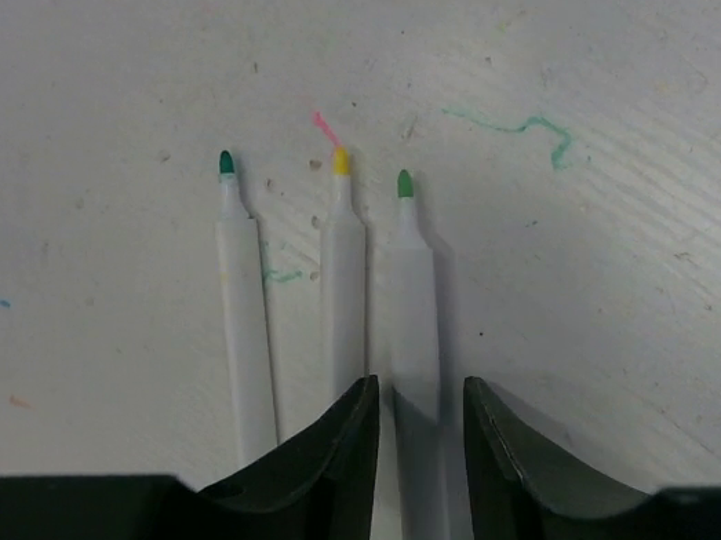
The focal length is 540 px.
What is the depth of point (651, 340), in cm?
13.9
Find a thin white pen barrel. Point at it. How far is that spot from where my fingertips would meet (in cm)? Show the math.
Where the fingertips would meet: pixel (419, 367), depth ~ 14.9 cm
Thin white pen barrel: pixel (237, 234), depth ~ 15.6 cm
Forward = object depth - fingertip depth = 15.6 - 14.9 = 0.7 cm
Right of the fingertips ~ -5.2 cm
Down from the fingertips ~ -3.7 cm
Straight-line distance = sqrt(forward**2 + right**2 + down**2) = sqrt(0.7**2 + (-5.2)**2 + (-3.7)**2) = 6.4 cm
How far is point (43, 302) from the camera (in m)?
0.184
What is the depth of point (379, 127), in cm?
14.9
